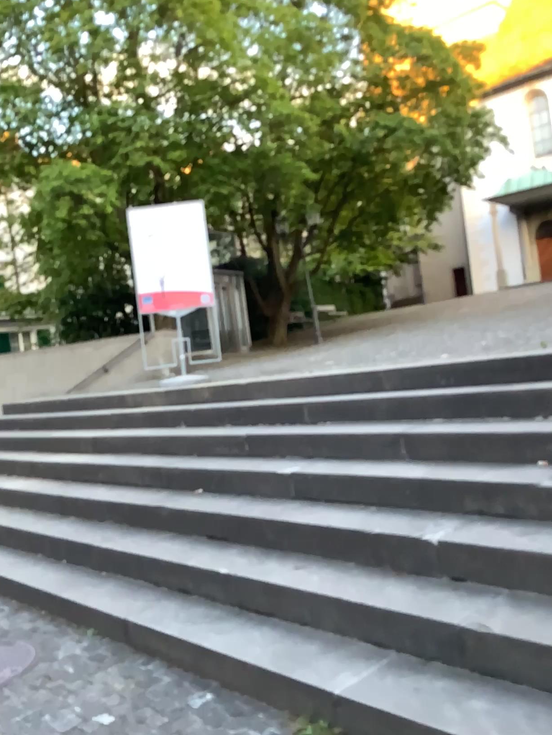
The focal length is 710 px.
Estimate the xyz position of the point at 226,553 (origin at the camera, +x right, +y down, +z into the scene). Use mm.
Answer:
(-240, 911, 3533)

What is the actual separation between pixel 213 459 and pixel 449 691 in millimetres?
2733

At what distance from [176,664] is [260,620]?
38 cm

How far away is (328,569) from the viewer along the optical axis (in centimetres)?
304

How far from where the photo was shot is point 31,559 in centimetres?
447

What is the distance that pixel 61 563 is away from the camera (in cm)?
432

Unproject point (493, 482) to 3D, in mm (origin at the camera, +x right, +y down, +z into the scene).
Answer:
(932, 494, 3065)

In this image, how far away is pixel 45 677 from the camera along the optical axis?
3084 millimetres

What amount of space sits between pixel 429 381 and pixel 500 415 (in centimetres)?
66

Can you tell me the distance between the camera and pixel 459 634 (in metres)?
2.33

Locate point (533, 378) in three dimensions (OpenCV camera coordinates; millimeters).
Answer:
(1305, 54, 3597)

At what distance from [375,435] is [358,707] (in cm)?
189

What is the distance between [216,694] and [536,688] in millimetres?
1160

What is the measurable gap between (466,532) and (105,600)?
183 centimetres

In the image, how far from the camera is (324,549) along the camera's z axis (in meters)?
3.21

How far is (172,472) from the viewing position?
15.8 ft

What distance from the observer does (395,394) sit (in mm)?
4270

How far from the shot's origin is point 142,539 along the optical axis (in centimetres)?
405
